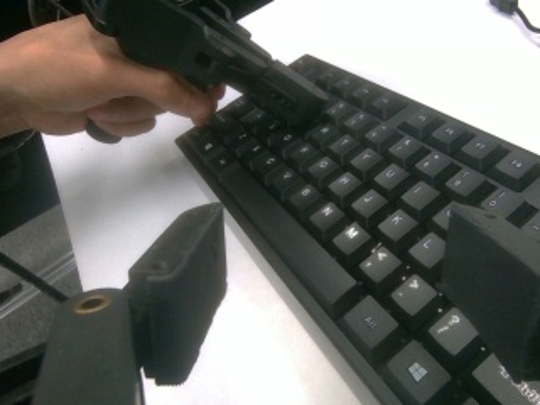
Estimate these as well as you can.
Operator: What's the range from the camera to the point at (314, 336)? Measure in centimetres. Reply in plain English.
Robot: In this image, the depth of the point at (314, 336) is roughly 16.1 centimetres.
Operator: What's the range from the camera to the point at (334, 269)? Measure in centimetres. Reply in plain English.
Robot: In this image, the depth of the point at (334, 269) is roughly 15.8 centimetres.
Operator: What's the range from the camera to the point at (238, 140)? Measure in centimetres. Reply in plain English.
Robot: In this image, the depth of the point at (238, 140) is roughly 24.6 centimetres.
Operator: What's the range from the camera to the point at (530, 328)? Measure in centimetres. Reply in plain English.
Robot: In this image, the depth of the point at (530, 328) is roughly 6.4 centimetres.
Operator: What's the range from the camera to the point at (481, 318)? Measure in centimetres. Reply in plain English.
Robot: In this image, the depth of the point at (481, 318) is roughly 7.9 centimetres.
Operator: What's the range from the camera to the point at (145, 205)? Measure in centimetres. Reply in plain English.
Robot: In this image, the depth of the point at (145, 205) is roughly 26.5 centimetres.
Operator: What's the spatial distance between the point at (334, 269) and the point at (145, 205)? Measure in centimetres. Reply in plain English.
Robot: The segment joining the point at (334, 269) and the point at (145, 205) has a length of 15.9 centimetres.
